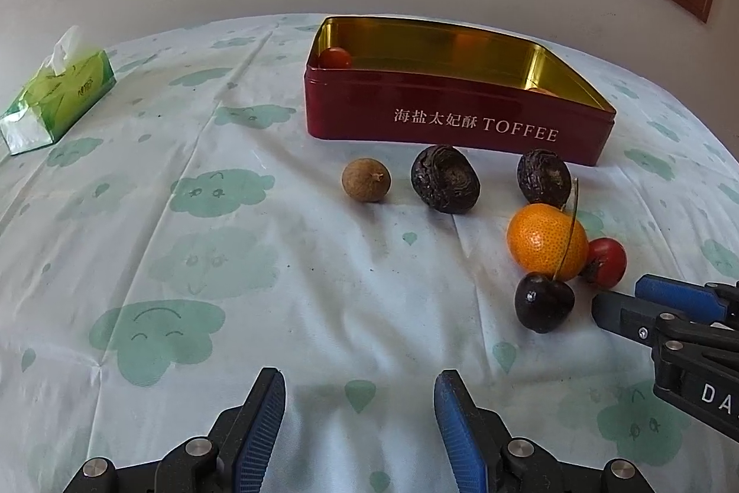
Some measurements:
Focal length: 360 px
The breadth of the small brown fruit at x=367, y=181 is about 25 millimeters.
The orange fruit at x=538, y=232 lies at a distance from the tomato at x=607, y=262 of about 46 millimeters.
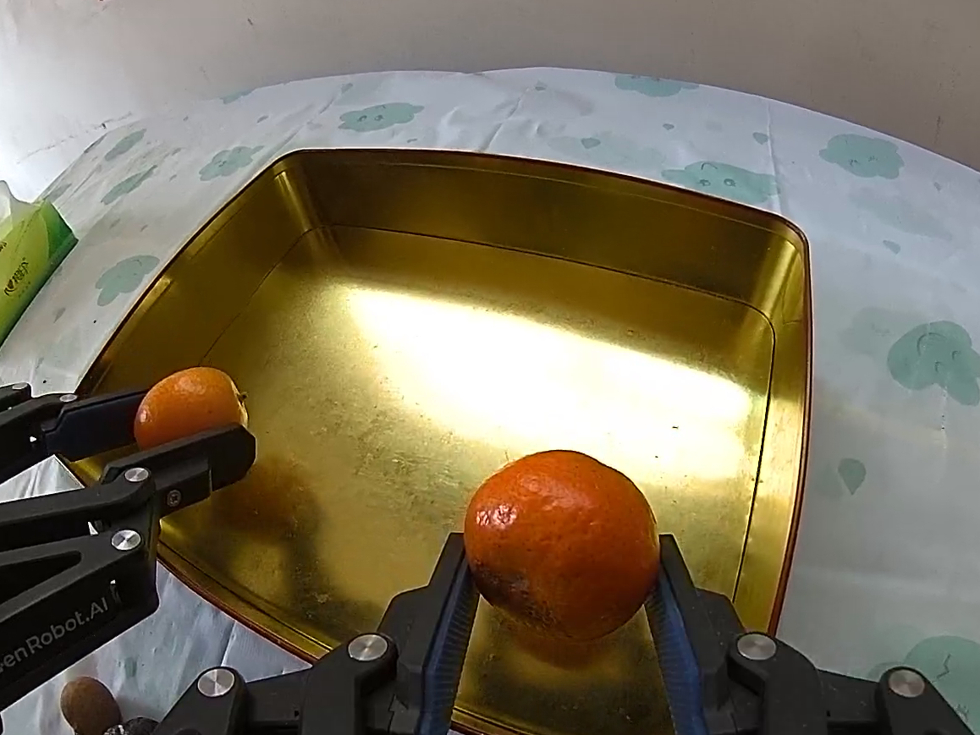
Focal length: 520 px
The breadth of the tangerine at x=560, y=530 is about 41 millimeters.
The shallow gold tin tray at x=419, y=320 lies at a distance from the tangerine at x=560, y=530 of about 138 millimeters.
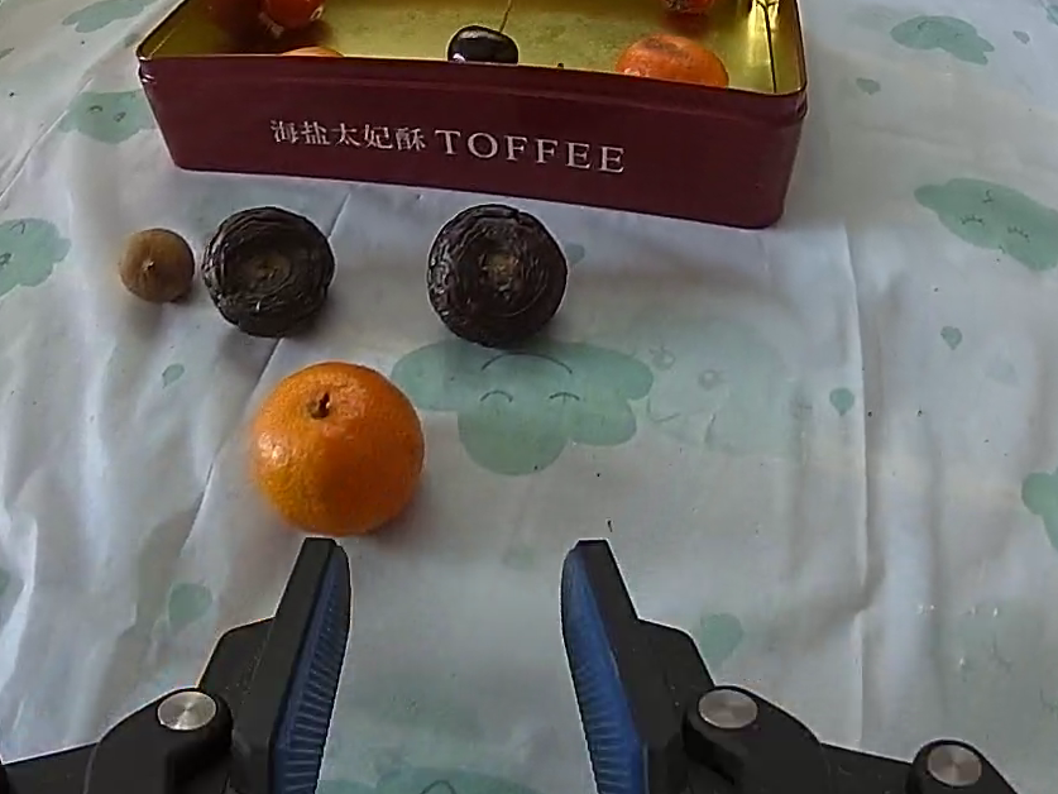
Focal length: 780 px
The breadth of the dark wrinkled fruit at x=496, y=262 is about 38 millimeters.
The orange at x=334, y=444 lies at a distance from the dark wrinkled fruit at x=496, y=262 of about 70 millimeters.
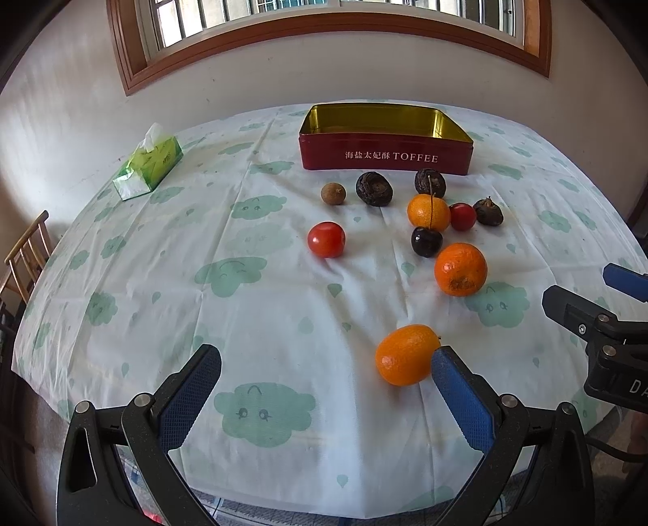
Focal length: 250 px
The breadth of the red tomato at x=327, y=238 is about 31 millimeters.
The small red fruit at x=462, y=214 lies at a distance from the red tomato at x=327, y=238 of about 134 millimeters.
